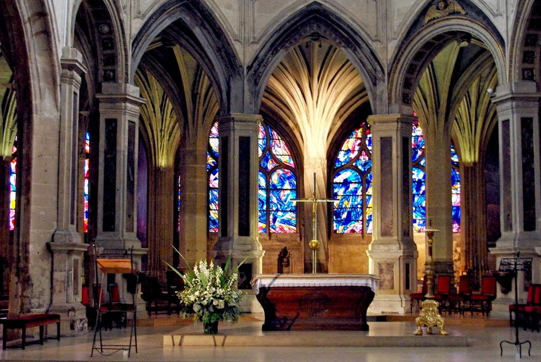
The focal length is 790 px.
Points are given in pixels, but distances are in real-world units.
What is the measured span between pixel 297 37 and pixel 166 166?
8.23 metres

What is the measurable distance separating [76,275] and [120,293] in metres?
2.70

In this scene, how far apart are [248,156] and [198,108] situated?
4.54m

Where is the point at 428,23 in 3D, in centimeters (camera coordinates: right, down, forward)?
(348, -348, 1741)

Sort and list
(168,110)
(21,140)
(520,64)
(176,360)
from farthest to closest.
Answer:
(168,110)
(520,64)
(21,140)
(176,360)

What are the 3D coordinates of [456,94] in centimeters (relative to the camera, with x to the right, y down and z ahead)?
(519, -240, 2192)

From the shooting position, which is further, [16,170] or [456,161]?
[456,161]

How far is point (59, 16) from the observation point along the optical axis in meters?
12.6

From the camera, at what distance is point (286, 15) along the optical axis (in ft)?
59.1

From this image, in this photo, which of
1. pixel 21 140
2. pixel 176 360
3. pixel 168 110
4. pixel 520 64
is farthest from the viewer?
pixel 168 110

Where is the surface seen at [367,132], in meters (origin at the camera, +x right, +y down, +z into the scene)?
(3.18, -1.59, 25.79)

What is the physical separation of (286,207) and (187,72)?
247 inches

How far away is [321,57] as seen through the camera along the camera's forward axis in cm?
2246

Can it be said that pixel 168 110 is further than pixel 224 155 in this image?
Yes

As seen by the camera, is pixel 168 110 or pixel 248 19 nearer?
pixel 248 19

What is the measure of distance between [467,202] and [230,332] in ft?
46.7

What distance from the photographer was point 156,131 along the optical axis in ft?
81.4

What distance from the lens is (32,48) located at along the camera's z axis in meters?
12.3

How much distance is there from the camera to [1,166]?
22.7m

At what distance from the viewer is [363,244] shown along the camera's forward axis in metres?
25.2

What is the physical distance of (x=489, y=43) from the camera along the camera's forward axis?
16.3 m

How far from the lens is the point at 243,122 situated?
1804 cm

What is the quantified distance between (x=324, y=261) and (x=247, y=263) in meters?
6.64
